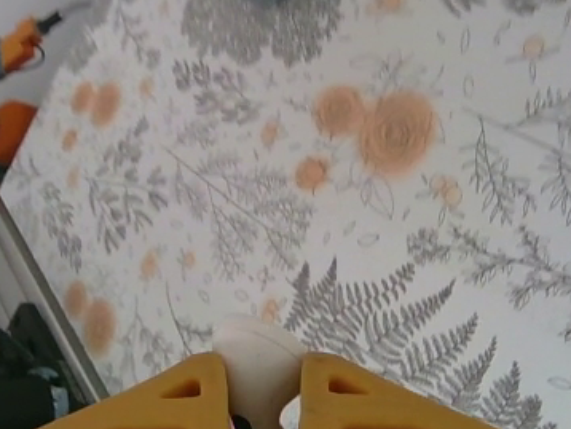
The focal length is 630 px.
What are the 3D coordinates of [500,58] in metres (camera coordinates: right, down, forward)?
(0.103, -0.075, 0.299)

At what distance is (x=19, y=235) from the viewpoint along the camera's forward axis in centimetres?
57.0

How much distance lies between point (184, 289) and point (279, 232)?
0.279 ft

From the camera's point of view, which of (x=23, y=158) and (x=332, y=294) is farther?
(x=23, y=158)

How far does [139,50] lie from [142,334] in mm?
227

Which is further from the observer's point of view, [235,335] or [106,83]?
[106,83]

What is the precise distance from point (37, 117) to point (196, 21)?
224 millimetres

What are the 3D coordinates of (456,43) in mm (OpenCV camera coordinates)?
(86, -86, 314)

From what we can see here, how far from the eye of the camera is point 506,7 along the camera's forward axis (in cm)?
30.0

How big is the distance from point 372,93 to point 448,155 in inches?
2.40

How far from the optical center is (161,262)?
43.2 cm

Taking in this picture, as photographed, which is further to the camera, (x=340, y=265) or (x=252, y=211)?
(x=252, y=211)

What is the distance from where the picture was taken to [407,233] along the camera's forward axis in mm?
314

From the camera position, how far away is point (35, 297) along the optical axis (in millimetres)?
529

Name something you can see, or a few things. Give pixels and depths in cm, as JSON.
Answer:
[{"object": "small white earbud", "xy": [268, 380], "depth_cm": 9.1}]

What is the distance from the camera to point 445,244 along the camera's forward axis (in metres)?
0.301

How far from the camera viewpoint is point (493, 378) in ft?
0.907

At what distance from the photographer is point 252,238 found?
1.249ft
